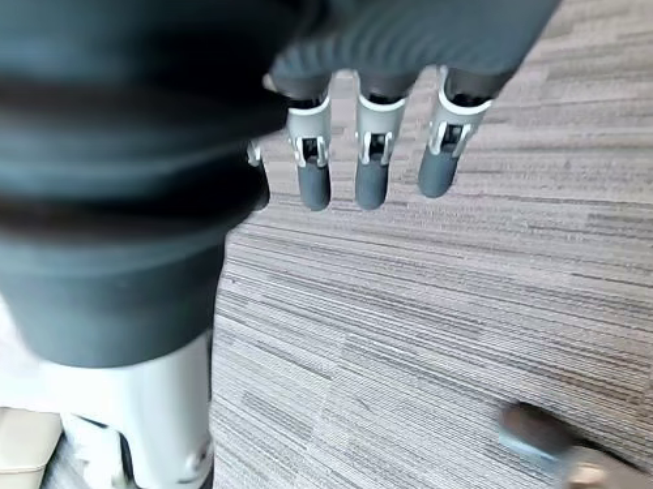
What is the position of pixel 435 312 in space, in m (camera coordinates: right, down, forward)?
(0.178, 0.112, 0.684)

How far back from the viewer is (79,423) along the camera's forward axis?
0.067 meters

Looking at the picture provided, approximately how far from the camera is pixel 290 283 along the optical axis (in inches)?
34.73

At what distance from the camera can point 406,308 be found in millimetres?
716

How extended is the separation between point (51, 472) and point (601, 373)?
1.416 metres

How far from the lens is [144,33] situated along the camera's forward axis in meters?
0.045

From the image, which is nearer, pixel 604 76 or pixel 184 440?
pixel 184 440

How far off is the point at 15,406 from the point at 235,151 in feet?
3.999

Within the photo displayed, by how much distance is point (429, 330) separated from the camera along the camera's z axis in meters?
0.680

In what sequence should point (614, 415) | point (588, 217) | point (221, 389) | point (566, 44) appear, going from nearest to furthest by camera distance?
point (614, 415), point (588, 217), point (566, 44), point (221, 389)

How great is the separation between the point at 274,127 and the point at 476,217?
68.4cm

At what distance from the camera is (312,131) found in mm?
143

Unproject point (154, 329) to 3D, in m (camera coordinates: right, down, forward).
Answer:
(-0.027, 0.013, 0.061)

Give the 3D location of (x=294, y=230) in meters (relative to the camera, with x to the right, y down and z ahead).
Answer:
(-0.073, -0.032, 0.934)

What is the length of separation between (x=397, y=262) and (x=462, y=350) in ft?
0.628

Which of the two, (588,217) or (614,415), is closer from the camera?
(614,415)

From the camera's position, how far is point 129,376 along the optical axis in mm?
63

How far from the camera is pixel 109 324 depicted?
0.187 ft

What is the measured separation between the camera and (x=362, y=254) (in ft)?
2.649

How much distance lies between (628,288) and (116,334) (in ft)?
2.146

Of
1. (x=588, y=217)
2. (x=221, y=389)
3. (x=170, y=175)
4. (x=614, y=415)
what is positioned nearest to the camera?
(x=170, y=175)

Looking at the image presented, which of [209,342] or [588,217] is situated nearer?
[209,342]

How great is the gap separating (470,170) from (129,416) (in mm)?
747
